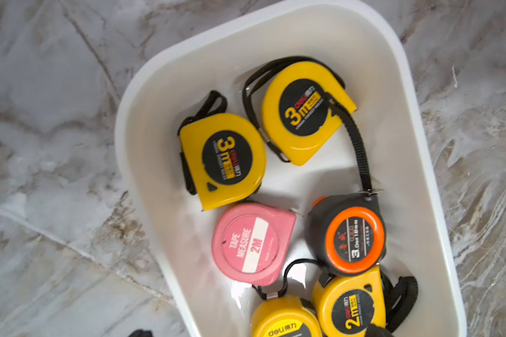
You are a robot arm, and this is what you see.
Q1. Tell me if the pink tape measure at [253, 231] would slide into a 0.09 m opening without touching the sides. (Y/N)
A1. Y.

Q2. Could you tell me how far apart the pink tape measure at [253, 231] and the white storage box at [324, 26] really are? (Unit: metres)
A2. 0.129 m.

